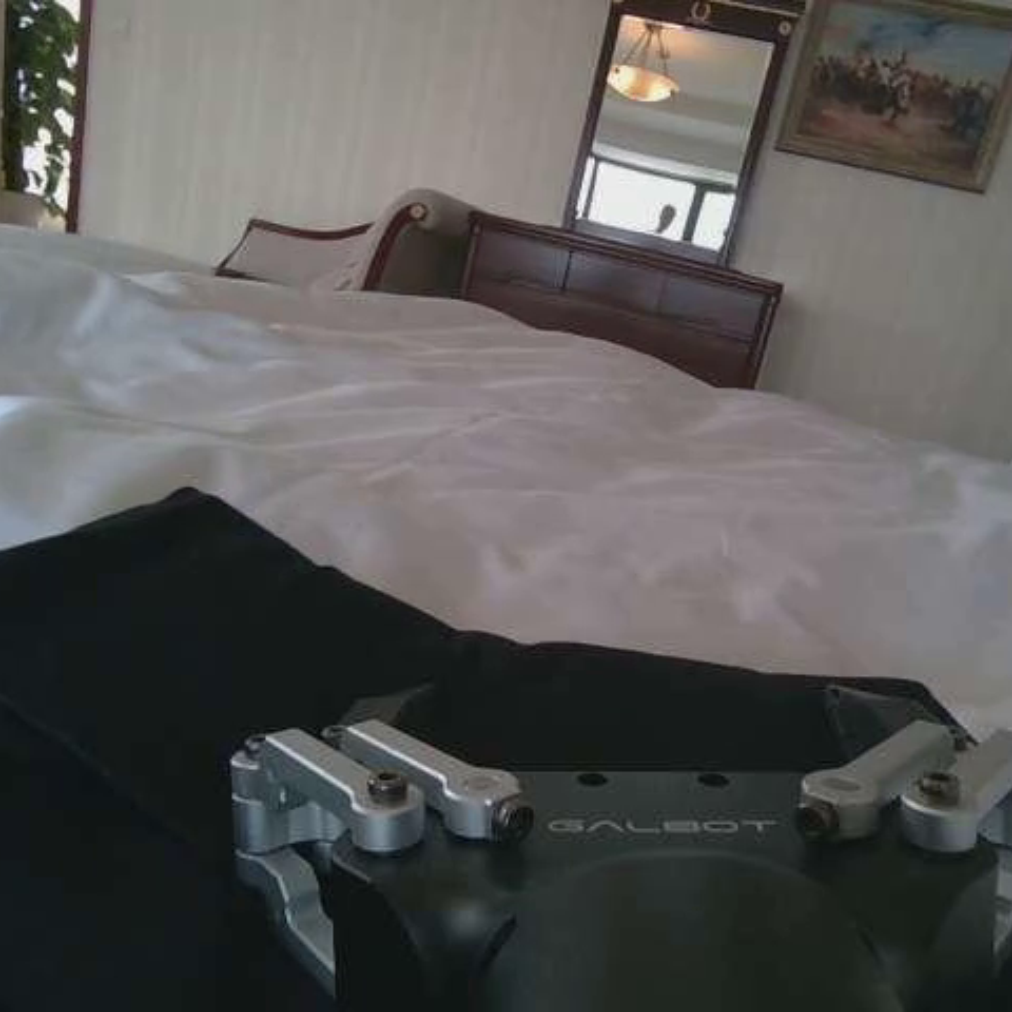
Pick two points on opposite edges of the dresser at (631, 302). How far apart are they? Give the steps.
Actual size: about 111.2 cm
Opposite edges: (469, 257), (765, 339)
Apparent size = sqrt((765 - 469)^2 + (339 - 257)^2) = 307 px
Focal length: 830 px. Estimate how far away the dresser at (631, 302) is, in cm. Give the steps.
Depth = focal length * actual size / apparent size = 830 * 111.2 / 307 = 300.6 cm
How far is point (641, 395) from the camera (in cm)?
89.9
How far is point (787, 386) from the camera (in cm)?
334.9
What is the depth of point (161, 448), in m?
0.34
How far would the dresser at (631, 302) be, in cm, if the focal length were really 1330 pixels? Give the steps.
Depth = focal length * actual size / apparent size = 1330 * 111.2 / 307 = 481.7 cm
